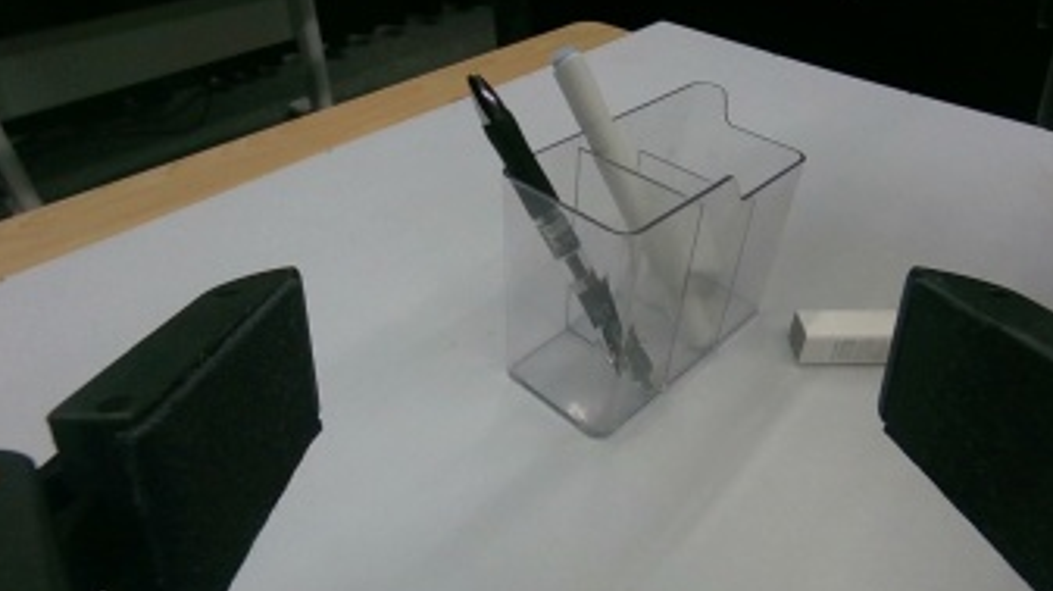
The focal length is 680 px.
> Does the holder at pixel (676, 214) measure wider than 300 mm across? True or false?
False
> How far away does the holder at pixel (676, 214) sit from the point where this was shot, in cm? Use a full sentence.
Along the camera's viewing axis, the holder at pixel (676, 214) is 22.8 cm out.
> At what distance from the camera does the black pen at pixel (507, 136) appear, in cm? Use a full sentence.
Seen from the camera, the black pen at pixel (507, 136) lies at a depth of 23.4 cm.
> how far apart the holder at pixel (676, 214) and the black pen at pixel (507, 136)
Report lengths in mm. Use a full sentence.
A straight line from the holder at pixel (676, 214) to the black pen at pixel (507, 136) would be 64 mm long.
